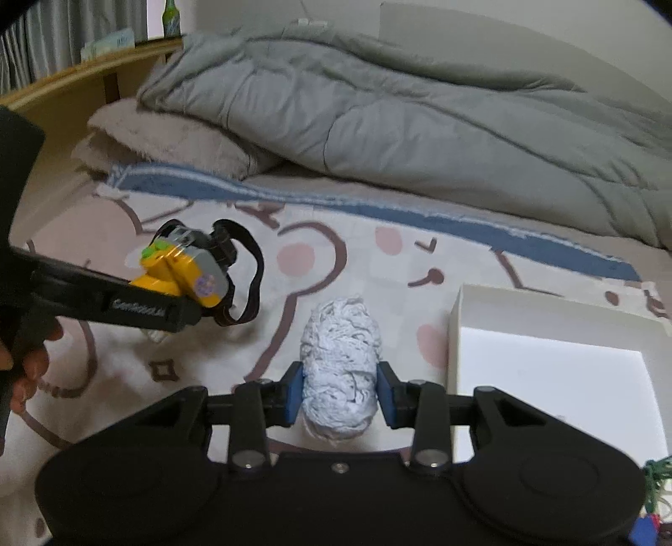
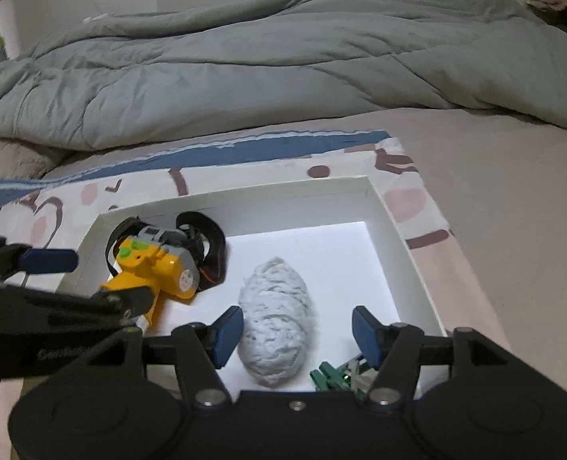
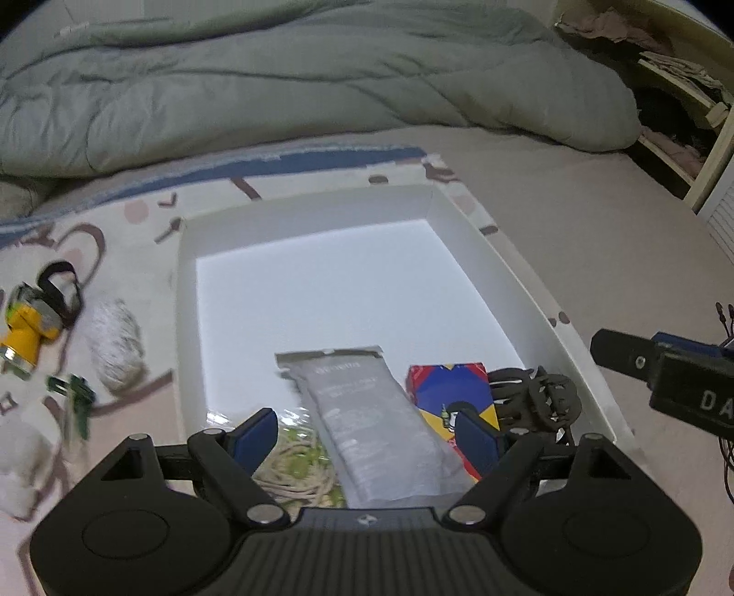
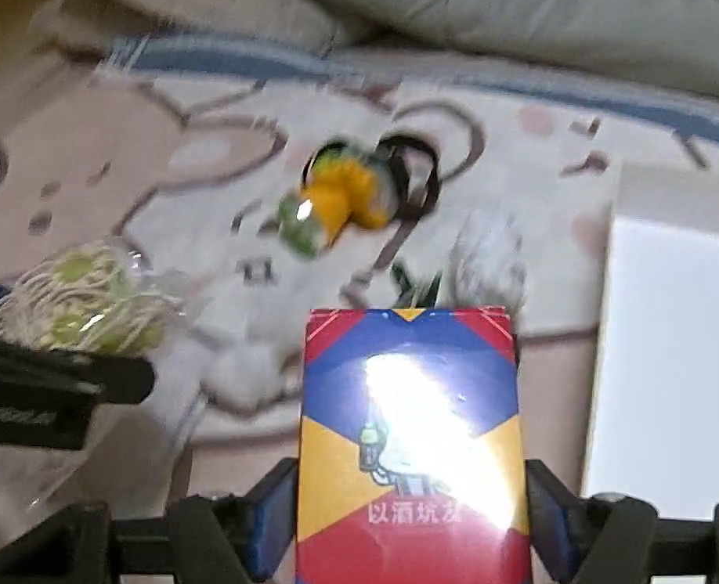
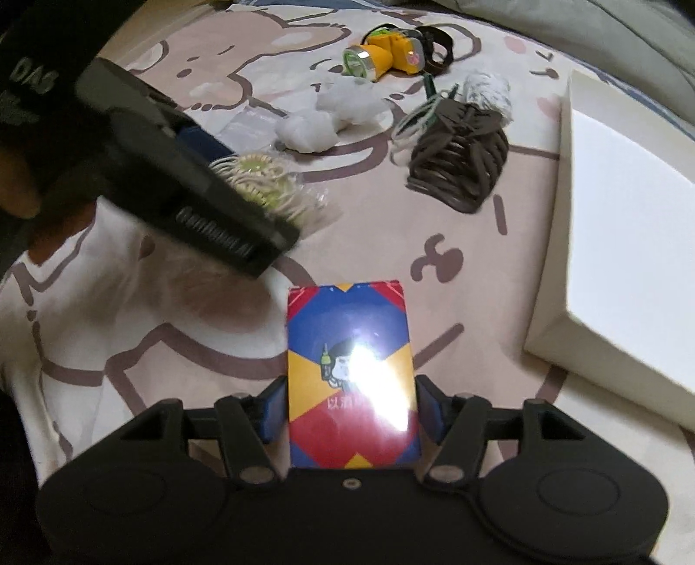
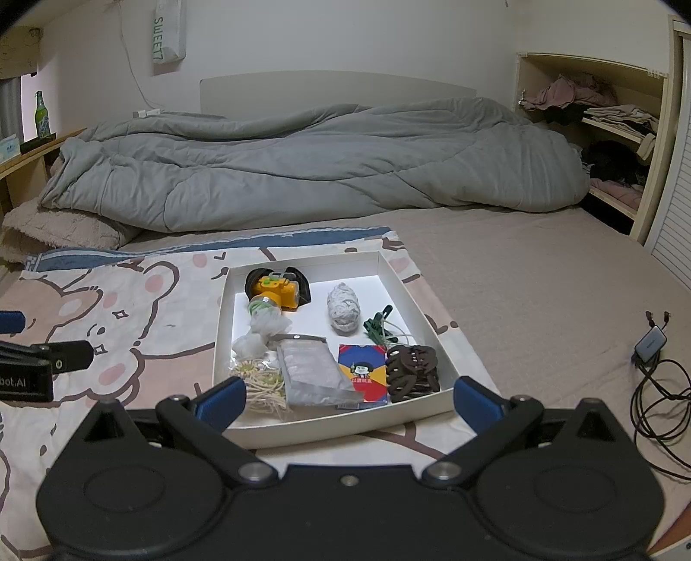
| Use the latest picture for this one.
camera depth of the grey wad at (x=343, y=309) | 460 millimeters |
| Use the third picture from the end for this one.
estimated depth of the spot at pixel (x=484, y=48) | 663 millimeters |
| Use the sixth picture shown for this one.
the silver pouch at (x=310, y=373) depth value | 358 millimeters |
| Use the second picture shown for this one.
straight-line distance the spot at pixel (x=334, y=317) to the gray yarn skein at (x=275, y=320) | 61 millimeters |
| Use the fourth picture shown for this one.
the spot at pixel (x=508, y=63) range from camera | 651 millimeters |
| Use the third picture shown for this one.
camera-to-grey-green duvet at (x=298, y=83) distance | 467 millimeters |
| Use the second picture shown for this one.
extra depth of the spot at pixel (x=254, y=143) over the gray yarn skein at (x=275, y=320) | 248 millimeters |
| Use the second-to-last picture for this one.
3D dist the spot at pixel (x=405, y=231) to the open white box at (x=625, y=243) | 182 millimeters |
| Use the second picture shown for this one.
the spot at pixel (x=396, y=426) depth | 44 millimeters |
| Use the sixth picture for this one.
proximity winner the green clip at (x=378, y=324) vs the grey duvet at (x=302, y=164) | the green clip |
